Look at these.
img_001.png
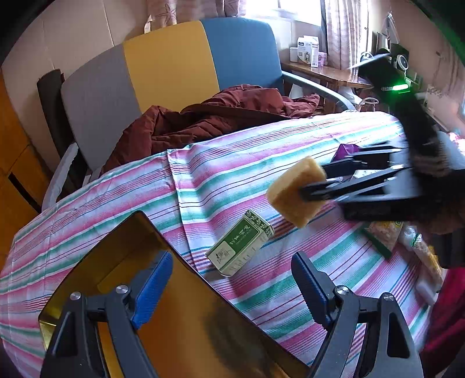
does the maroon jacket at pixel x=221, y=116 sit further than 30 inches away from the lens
no
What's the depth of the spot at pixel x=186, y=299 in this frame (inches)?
6.9 inches
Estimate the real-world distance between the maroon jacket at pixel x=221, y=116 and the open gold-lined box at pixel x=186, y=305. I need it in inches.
16.9 inches
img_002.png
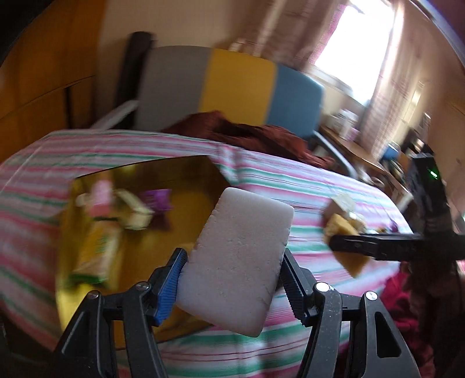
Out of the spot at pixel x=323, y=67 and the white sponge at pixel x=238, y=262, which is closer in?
the white sponge at pixel x=238, y=262
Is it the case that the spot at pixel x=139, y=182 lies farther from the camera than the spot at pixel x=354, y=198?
no
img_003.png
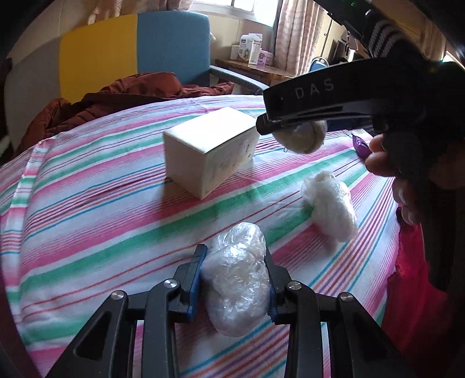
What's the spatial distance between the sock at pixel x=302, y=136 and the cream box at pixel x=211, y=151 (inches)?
2.9 inches
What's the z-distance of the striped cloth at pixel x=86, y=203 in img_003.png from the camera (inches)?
5.2 inches
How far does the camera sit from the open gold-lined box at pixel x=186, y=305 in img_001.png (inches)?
6.7 inches
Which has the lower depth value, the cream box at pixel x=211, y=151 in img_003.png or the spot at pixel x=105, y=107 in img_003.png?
the cream box at pixel x=211, y=151 in img_003.png
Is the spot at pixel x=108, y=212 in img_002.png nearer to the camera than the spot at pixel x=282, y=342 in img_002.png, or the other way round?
the spot at pixel x=282, y=342 in img_002.png
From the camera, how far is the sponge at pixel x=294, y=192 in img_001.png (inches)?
7.2 inches
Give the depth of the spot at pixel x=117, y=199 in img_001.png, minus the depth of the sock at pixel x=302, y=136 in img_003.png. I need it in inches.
6.0 inches
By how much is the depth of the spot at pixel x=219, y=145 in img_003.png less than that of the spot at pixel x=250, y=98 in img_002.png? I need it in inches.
29.3 inches
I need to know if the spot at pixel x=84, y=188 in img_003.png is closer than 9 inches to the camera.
yes
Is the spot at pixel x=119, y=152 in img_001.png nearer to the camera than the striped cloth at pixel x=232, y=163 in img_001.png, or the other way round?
the striped cloth at pixel x=232, y=163 in img_001.png
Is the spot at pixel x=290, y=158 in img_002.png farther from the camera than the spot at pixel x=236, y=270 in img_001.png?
yes
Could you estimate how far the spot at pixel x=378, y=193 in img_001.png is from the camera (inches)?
3.6 inches
